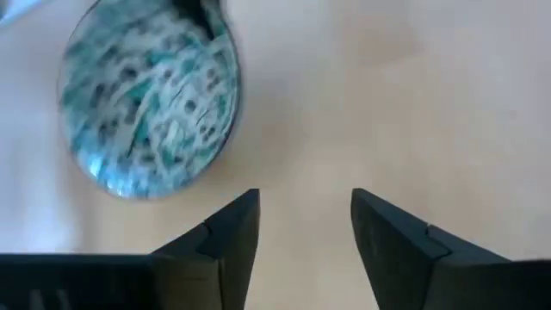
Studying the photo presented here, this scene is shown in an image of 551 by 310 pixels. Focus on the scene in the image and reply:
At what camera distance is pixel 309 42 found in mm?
198

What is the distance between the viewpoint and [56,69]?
11.54 inches

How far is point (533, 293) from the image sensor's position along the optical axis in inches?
1.45

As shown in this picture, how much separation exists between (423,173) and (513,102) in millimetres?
60

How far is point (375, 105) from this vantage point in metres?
0.175

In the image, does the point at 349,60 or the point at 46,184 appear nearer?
the point at 349,60

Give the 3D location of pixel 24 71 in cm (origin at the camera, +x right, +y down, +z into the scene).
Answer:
(-28.7, -9.7, 31.3)

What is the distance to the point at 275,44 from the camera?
0.680 ft

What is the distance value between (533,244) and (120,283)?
0.593 feet

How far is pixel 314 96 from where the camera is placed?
0.622 feet

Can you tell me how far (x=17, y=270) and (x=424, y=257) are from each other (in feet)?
0.235

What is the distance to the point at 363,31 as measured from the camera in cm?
18.6

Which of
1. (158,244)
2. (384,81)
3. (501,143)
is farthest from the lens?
(158,244)

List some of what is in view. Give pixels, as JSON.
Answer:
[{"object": "bowl", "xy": [151, 102]}]

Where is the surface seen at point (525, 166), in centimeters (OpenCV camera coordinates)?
(12.9, 0.5, 14.3)

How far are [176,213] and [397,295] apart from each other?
174 mm

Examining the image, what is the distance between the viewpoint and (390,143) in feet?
0.551

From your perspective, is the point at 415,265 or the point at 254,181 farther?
the point at 254,181
